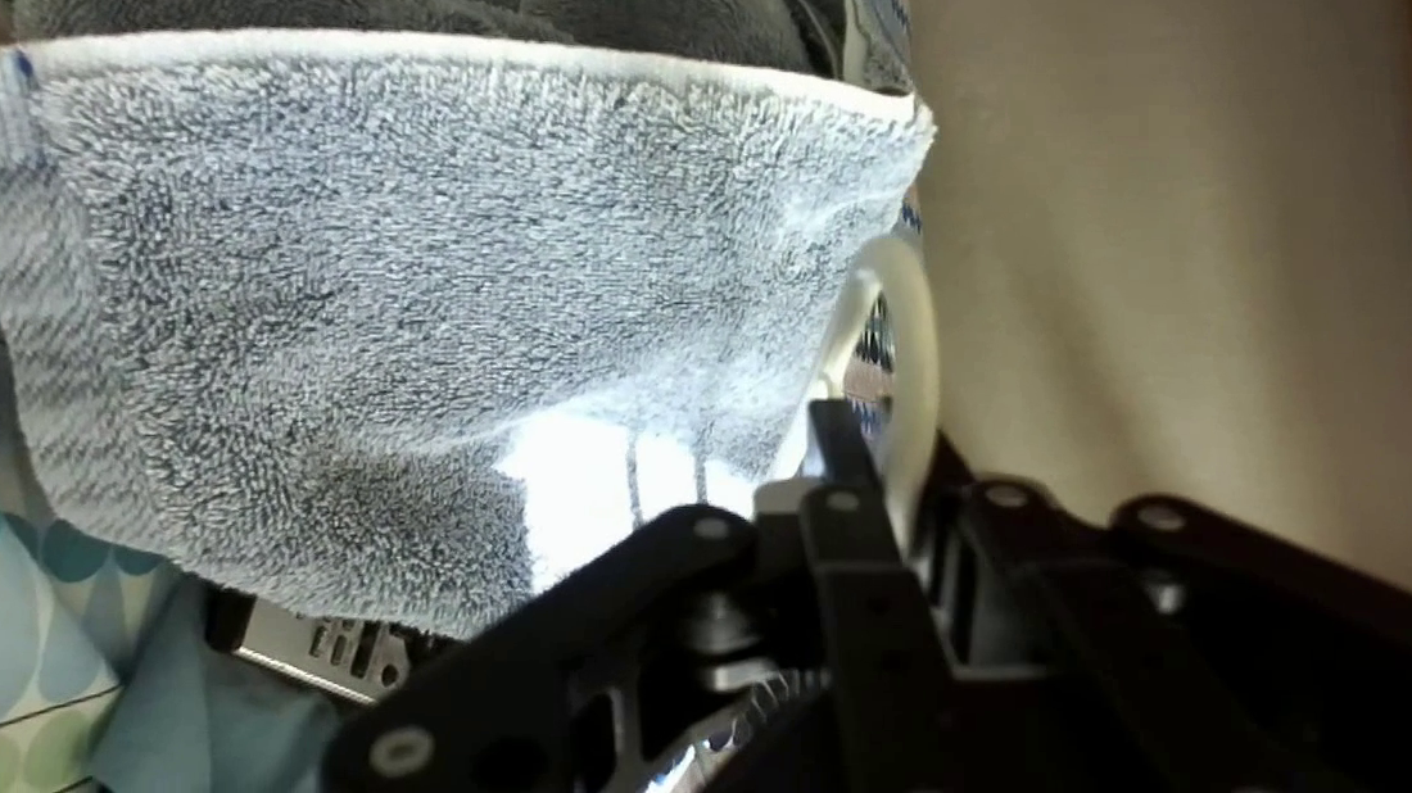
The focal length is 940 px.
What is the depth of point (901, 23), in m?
1.395
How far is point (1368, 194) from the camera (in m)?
1.345
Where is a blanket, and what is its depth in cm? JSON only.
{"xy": [324, 279], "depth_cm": 21.9}
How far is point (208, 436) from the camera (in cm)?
21.3
